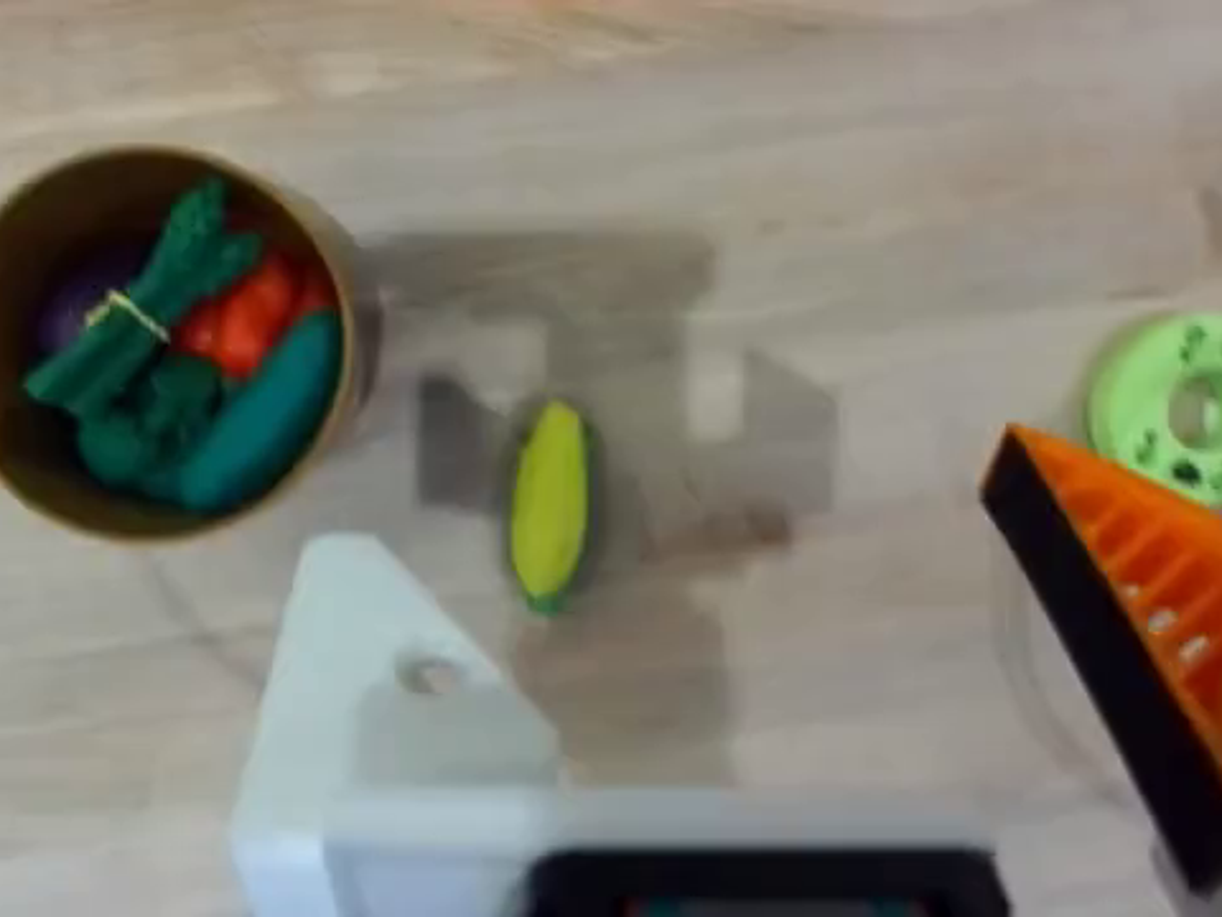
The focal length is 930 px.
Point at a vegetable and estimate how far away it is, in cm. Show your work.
Pixel: (548, 500)
Endpoints: (543, 612), (557, 398)
Span in the image = sqrt((557 - 543)^2 + (612 - 398)^2) = 214 px
True span ≈ 9.6 cm
Depth = focal length * true span / span in the image = 930 * 9.6 / 214 = 41.7 cm
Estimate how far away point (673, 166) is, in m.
0.438
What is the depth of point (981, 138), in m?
0.445
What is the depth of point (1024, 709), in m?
0.441
